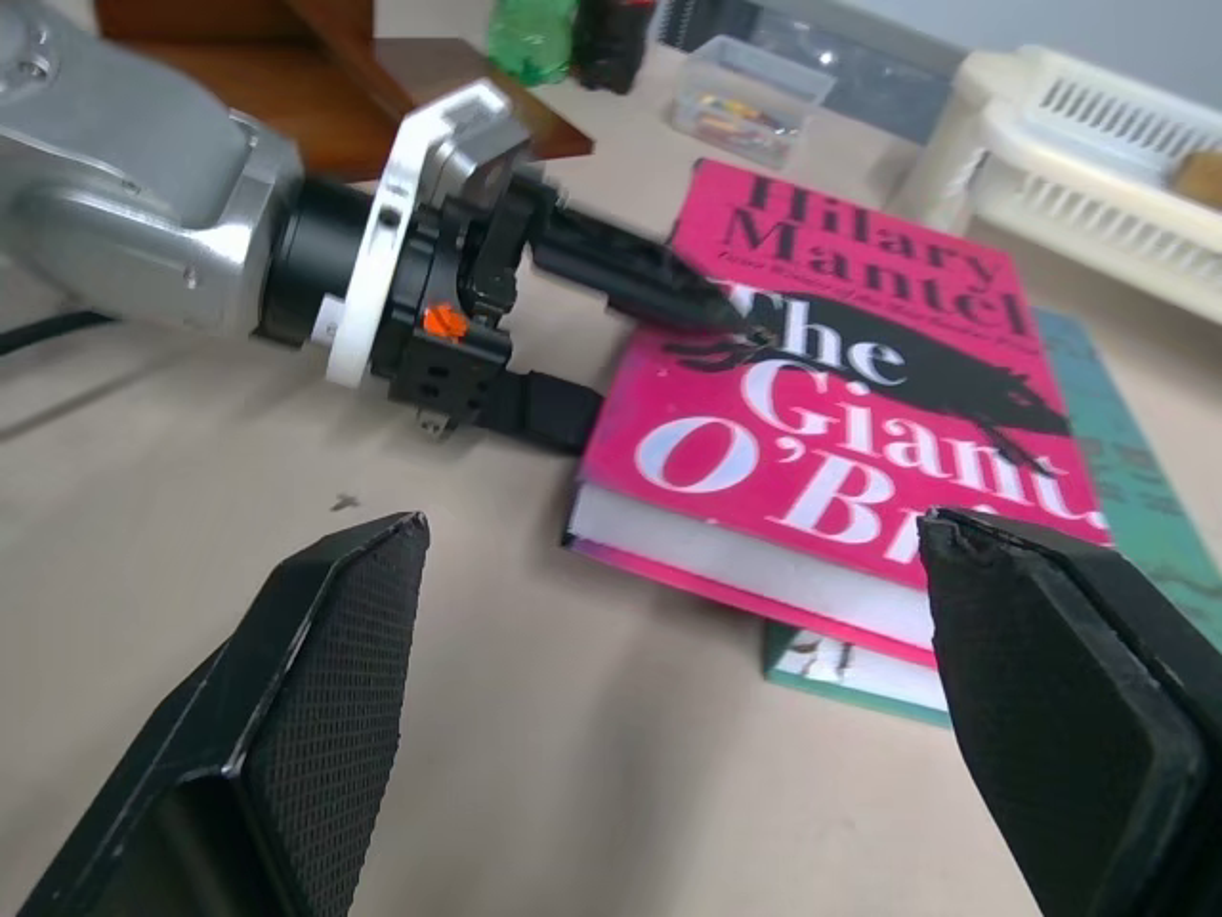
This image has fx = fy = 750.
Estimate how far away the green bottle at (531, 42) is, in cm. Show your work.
Physical span ~ 5.7 cm
Edges: (489, 42), (569, 42)
Span in pixels = 569 - 489 = 80 px
Depth = focal length * physical span / span in pixels = 750 * 5.7 / 80 = 53.4 cm
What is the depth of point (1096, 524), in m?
0.23
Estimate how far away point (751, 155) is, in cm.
54.8
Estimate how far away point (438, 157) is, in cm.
22.0
